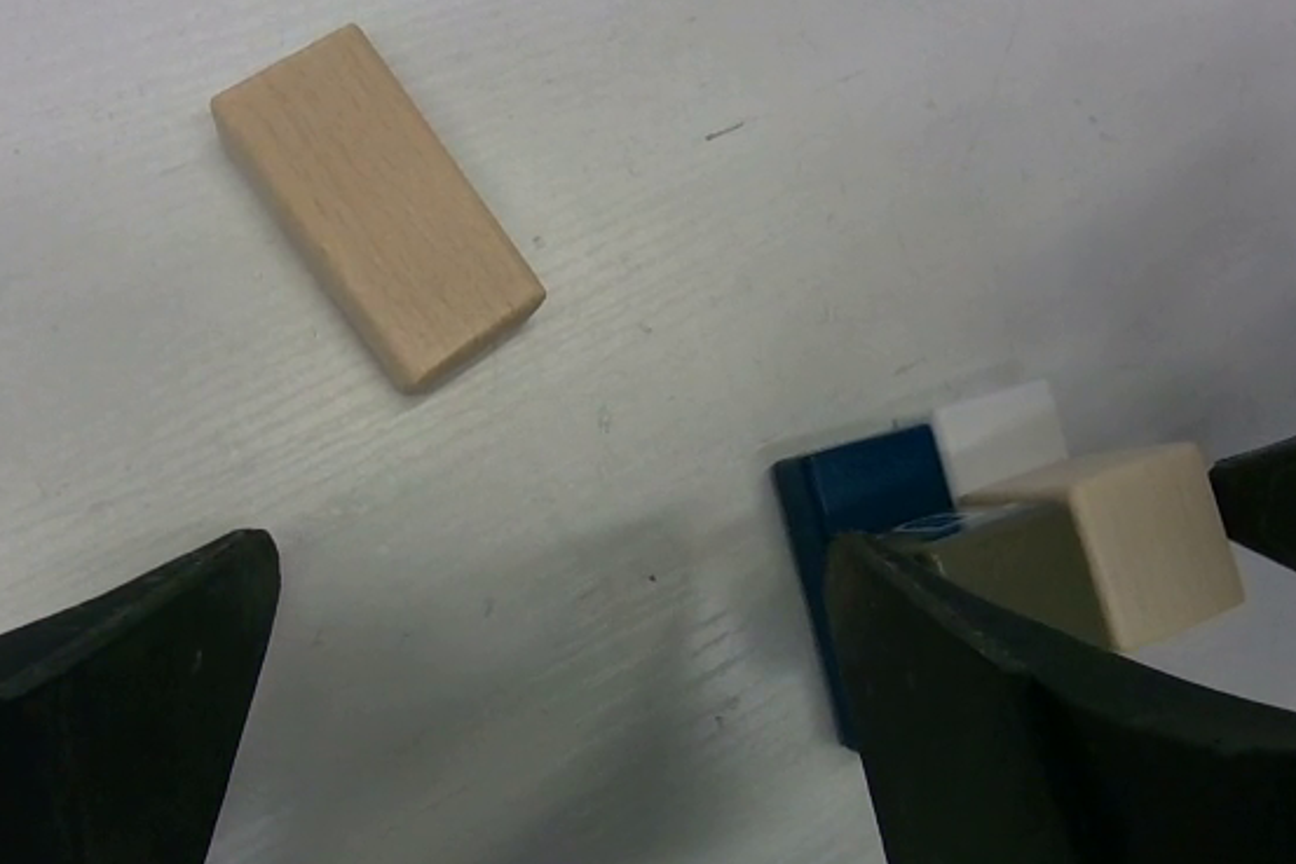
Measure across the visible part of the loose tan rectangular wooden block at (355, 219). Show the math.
True size ≈ 3.1 cm
Edge pixels: (303, 257), (448, 154)
Size in the image = √((448 − 303)² + (257 − 154)²) = 178 px
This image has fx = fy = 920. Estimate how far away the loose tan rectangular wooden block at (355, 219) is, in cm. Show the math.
Depth = focal length × true size ÷ size in the image = 920 × 3.1 ÷ 178 = 16.0 cm
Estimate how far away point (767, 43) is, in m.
0.207
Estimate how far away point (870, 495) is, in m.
0.180
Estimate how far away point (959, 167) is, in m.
0.218
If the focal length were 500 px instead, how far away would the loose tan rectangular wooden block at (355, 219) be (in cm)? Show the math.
Depth = focal length × true size ÷ size in the image = 500 × 3.1 ÷ 178 = 8.7 cm
